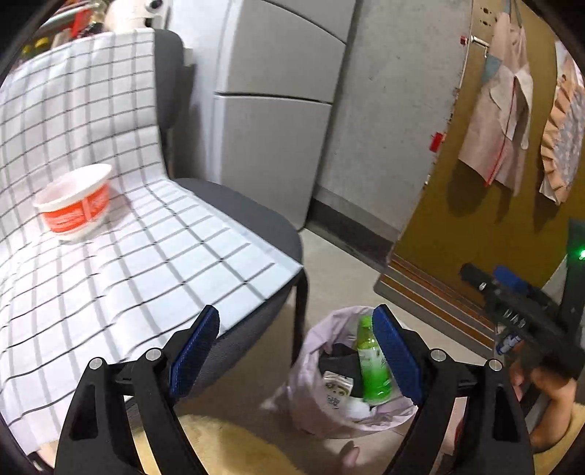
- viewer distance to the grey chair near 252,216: 291mm
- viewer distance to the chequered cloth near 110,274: 177mm
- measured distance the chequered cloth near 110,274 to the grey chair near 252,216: 193mm
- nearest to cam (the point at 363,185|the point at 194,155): The point at 194,155
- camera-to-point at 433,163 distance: 667mm
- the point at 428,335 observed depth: 721mm
